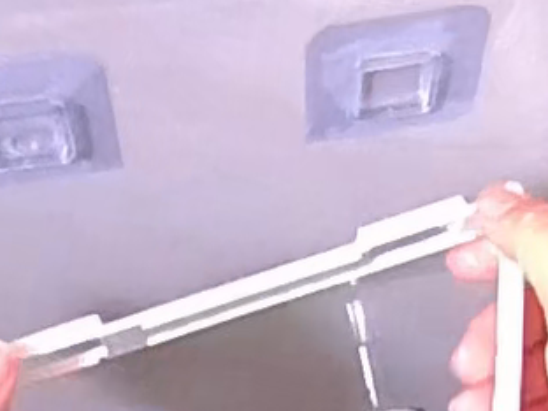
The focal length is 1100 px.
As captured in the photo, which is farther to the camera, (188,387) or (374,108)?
(188,387)

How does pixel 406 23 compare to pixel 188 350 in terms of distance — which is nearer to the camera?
pixel 406 23

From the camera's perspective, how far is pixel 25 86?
0.321 metres

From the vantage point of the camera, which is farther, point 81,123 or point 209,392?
point 209,392

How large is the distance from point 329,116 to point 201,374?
44.9 centimetres

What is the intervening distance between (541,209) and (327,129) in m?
0.079

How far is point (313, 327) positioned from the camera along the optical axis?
778 millimetres

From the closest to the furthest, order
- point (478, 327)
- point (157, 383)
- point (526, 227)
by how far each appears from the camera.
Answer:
point (526, 227) < point (478, 327) < point (157, 383)

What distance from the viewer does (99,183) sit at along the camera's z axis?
41.0 centimetres

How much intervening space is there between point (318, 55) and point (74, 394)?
1.553 feet

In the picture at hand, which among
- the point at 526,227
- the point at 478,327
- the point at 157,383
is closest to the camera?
the point at 526,227

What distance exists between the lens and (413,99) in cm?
34.8

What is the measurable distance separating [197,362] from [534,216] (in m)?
0.492

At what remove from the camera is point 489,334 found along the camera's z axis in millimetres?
338

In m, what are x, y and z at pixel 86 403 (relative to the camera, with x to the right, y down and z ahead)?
(-0.125, 0.132, 0.746)

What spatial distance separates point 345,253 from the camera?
1.079 ft

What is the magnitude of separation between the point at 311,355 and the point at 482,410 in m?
0.446

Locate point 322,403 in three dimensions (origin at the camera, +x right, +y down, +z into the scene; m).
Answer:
(0.034, 0.140, 0.777)

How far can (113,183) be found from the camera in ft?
1.347

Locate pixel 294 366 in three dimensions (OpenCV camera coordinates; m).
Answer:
(0.014, 0.113, 0.775)

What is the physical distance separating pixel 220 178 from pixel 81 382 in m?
0.367

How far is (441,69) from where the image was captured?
34.5 centimetres

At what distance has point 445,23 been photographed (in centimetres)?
32.3
